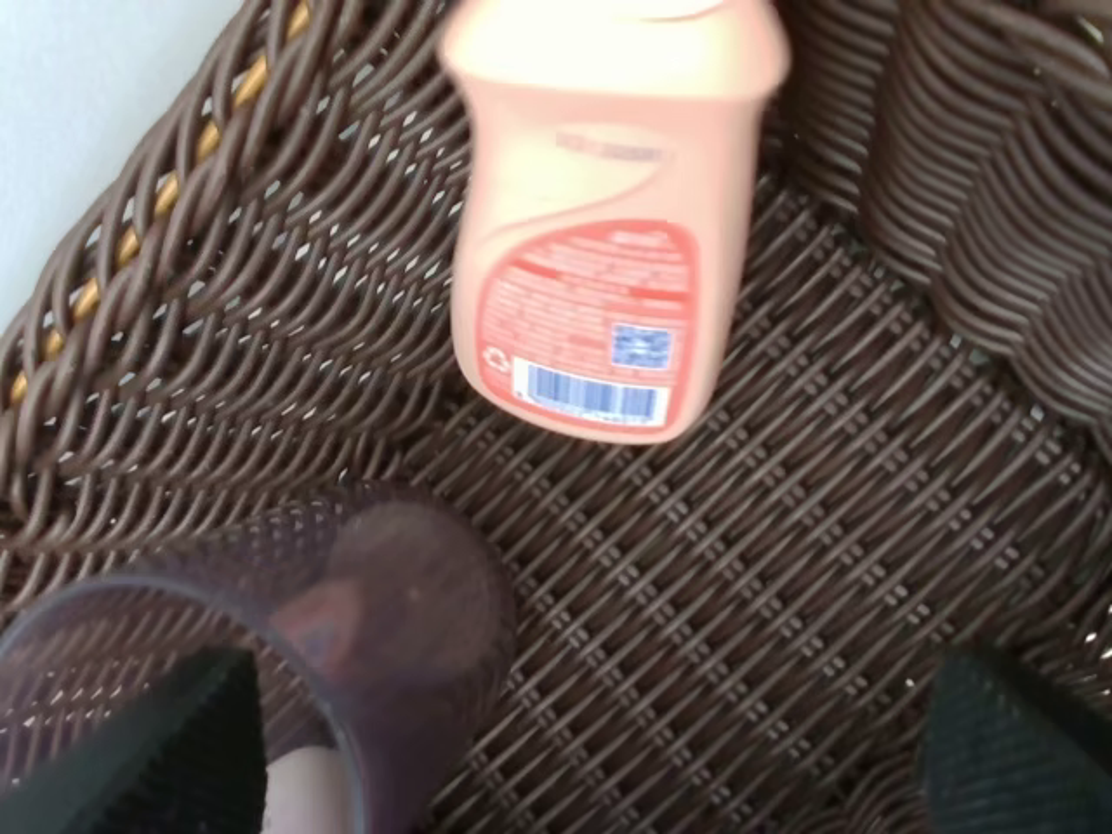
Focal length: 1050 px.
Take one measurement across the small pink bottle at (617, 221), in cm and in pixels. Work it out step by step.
Actual size ≈ 4.9 cm
Endpoints: (463, 221), (747, 221)
Size in pixels = 747 − 463 = 284 px
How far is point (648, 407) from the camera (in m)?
0.201
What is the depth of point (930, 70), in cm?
16.4
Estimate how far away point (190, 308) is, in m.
0.192
